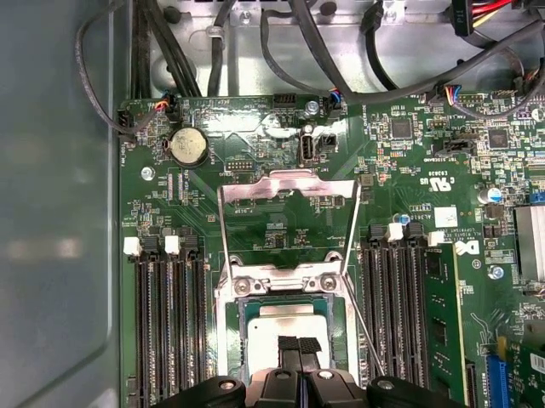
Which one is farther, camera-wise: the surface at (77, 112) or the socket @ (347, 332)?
The socket @ (347, 332).
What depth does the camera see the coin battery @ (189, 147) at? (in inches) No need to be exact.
7 inches.
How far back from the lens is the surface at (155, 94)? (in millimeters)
211 millimeters.
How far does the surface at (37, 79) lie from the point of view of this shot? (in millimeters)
125 millimeters.
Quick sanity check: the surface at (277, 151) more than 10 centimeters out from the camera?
Yes.
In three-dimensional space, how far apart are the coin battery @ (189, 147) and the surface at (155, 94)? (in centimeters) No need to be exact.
5 centimeters.
